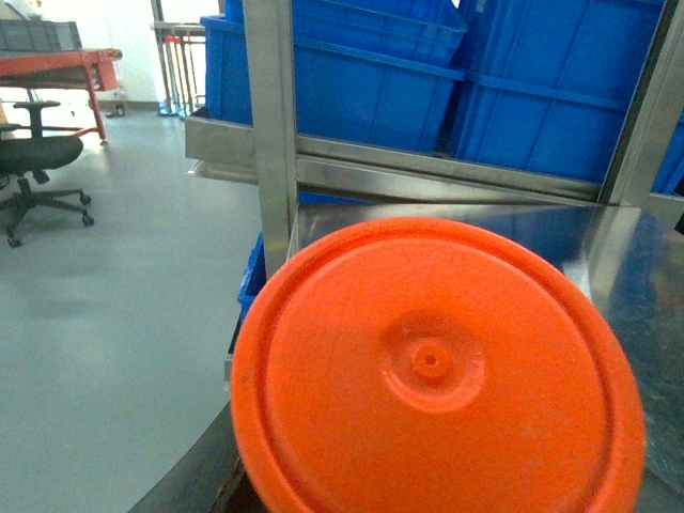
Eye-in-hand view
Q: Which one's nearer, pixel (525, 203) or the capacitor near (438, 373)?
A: The capacitor near (438, 373), I think.
